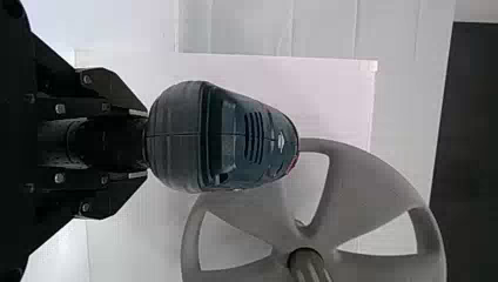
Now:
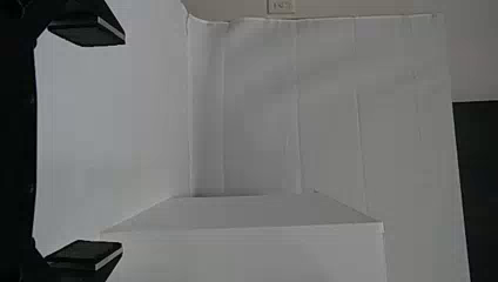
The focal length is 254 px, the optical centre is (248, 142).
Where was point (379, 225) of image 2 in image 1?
[374, 62]
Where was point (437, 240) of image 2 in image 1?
[410, 153]
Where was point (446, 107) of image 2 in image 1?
[447, 22]
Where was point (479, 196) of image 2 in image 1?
[456, 118]
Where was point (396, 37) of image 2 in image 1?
out of view
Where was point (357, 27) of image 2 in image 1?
out of view
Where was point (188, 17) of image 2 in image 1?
out of view
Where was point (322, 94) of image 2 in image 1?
out of view
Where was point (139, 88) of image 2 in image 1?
out of view
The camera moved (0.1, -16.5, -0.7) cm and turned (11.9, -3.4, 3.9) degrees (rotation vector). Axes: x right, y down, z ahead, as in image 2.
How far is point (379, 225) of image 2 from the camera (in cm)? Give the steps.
In image 1: (374, 62)
Lens distortion: small
Corrected for the turn = (374, 62) rotated by (-11.9, 3.4, -3.9) degrees = (383, 107)
Parallax in y = 107 - 225 = -118 px
Pixels from centre = 107 - 142 = -35 px
Depth = (focal length · move down - pixels from centre · move ahead) / parallax = (254 · (-16.5) - (-35) · (-0.7)) / (-118) = (-4191 - 24.5) / (-118) = -4215.5 / (-118) = 35.7 cm
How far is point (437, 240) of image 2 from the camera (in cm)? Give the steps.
In image 1: (410, 153)
Lens distortion: small
Corrected for the turn = (410, 153) rotated by (-11.9, 3.4, -3.9) degrees = (439, 196)
Parallax in y = 196 - 240 = -44 px
Pixels from centre = 196 - 142 = 54 px
Depth = (focal length · move down - pixels from centre · move ahead) / parallax = (254 · (-16.5) - 54 · (-0.7)) / (-44) = (-4191 - (-37.8)) / (-44) = -4153.2 / (-44) = 94.4 cm
